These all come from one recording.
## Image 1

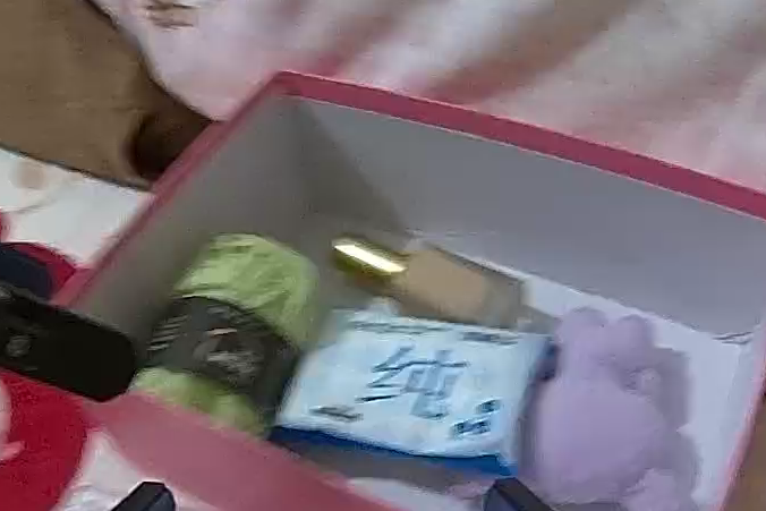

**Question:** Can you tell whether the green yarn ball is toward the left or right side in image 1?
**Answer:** left

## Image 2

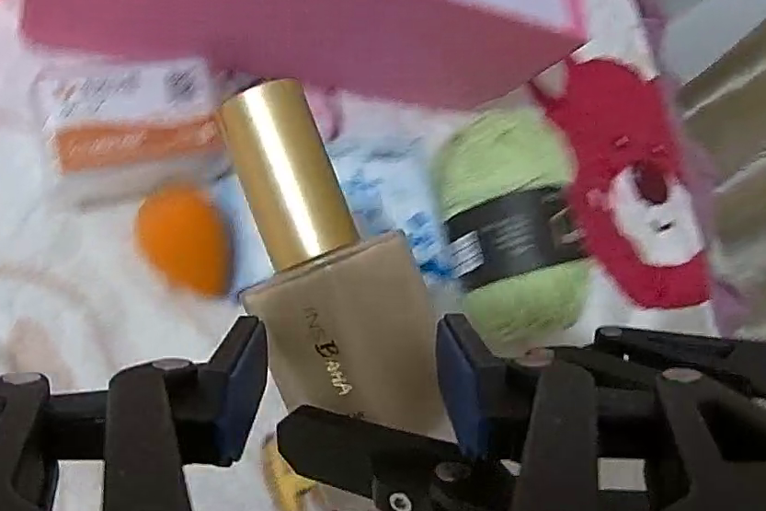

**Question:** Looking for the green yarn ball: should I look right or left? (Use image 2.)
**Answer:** right

